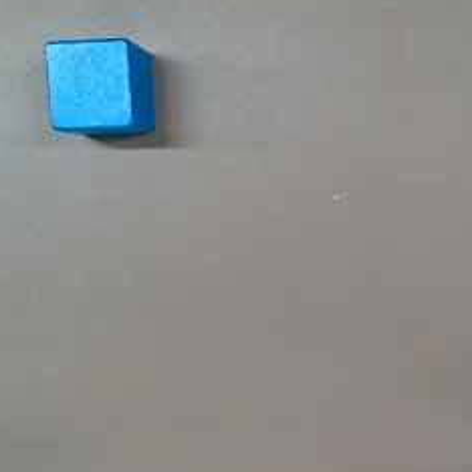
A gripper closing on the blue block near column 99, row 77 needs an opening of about 59 mm.
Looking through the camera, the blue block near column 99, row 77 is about 444 mm away.
